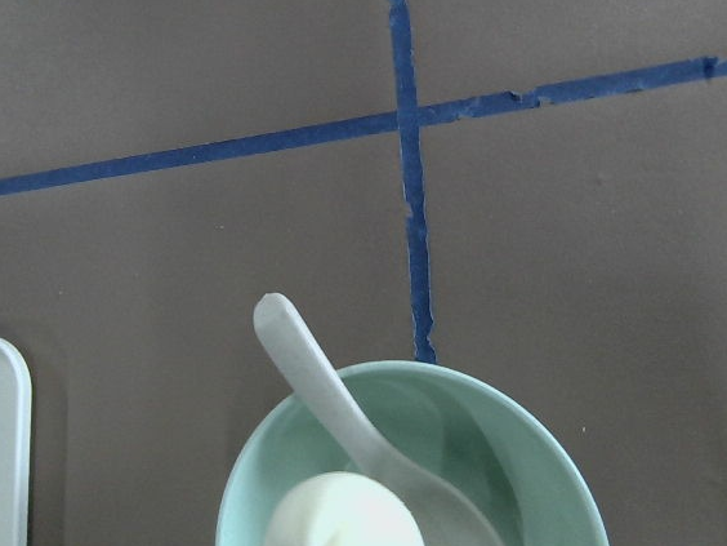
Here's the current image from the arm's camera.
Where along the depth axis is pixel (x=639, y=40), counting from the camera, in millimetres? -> ~262 millimetres
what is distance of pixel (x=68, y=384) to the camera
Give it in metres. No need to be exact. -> ~0.32 metres
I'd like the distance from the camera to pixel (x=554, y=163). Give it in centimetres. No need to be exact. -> ~26 centimetres
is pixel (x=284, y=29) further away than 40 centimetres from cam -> Nope
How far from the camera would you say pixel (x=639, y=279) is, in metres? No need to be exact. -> ~0.25 metres
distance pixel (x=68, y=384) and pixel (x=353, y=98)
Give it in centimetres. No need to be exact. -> ~21 centimetres
